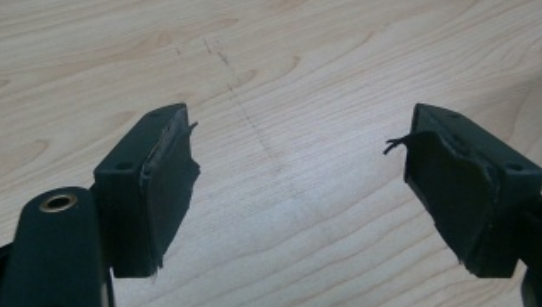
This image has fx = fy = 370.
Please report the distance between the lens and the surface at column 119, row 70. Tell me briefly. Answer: The camera is 24.2 cm from the surface at column 119, row 70.
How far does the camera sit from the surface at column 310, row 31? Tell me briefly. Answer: That's 26.9 cm.
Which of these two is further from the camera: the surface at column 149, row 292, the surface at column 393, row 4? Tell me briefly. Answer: I'd go with the surface at column 393, row 4.
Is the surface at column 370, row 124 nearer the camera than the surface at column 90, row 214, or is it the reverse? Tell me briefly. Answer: The surface at column 90, row 214 is closer to the camera.
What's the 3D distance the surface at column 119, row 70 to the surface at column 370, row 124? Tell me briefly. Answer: The distance is about 16.7 cm.
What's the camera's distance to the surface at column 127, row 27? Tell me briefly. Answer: Maybe 26.7 cm.
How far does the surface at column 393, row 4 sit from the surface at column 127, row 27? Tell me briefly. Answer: Approximately 21.0 cm.
